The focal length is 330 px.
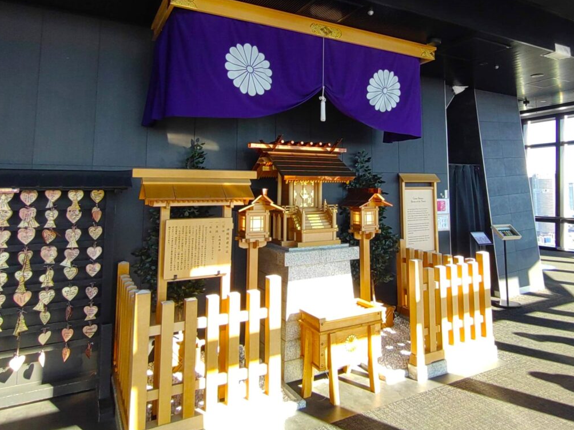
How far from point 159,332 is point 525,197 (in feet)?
20.8

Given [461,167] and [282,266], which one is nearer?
[282,266]

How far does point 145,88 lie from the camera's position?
3.11 metres

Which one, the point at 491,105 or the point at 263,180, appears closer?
the point at 263,180

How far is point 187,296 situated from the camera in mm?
2909

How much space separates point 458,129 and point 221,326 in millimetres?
5472

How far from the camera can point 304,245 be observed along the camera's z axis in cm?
295

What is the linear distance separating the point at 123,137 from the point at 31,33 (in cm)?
108

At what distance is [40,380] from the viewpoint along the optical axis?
2664 millimetres

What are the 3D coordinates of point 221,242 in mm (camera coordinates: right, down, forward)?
(-540, 226, 2681)

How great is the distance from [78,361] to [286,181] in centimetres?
240

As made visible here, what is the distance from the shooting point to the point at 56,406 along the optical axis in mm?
2446

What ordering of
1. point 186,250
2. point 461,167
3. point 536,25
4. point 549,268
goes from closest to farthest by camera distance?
point 186,250 < point 536,25 < point 461,167 < point 549,268

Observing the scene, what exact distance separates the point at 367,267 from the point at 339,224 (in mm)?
713

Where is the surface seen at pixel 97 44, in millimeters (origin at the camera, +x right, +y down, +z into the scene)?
(-1729, -1559, 2958)

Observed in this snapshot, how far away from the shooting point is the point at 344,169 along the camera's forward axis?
314cm

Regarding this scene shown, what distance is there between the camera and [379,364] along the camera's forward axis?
2.95 metres

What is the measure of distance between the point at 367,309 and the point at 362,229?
1.01 metres

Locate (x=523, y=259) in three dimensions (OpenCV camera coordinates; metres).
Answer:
(3.99, 0.75, 5.48)

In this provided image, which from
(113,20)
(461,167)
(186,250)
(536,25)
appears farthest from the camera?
(461,167)

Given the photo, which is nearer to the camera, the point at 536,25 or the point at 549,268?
the point at 536,25

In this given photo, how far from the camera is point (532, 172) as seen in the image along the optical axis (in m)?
9.26

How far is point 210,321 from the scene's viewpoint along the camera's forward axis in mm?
2013
